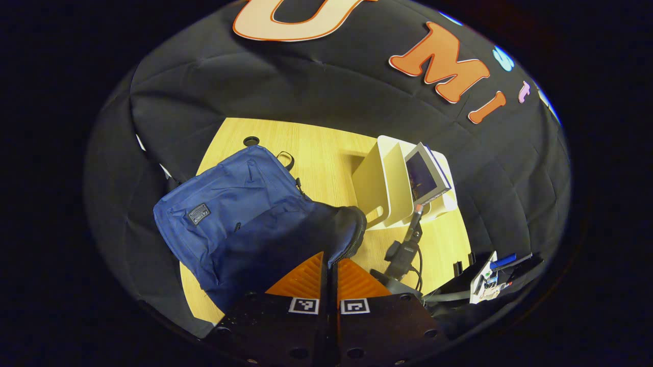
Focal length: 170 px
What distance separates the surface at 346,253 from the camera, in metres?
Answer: Around 0.131 metres.
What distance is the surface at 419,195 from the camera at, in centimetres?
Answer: Around 40.0 centimetres.
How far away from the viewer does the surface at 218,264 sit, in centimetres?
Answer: Around 23.2 centimetres.
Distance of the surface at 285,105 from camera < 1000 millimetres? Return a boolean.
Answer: True
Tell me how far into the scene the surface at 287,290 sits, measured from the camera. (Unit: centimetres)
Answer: Around 7.9 centimetres.
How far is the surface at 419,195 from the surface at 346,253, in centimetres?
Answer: Around 36.6 centimetres.
